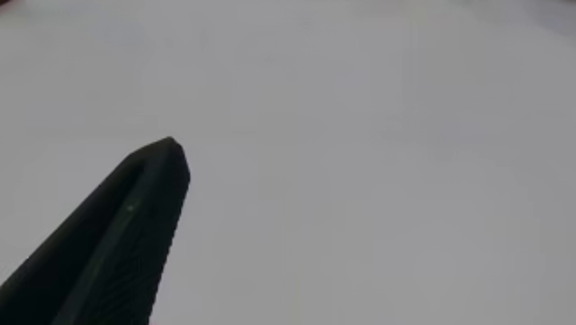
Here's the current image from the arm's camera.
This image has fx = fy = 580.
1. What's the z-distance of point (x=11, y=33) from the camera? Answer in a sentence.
It's roughly 43.9 cm from the lens.
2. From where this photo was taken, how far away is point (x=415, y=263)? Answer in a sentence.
It's about 27.1 cm away.
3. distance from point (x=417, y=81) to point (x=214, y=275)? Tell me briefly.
Somewhere around 19.6 cm.
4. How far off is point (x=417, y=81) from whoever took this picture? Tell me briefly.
38.5 cm, roughly.
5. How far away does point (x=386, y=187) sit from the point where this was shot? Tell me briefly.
31.1 cm from the camera.
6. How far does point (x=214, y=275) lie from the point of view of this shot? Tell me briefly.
27.1 cm.
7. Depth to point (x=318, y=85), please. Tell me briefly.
38.5 cm.
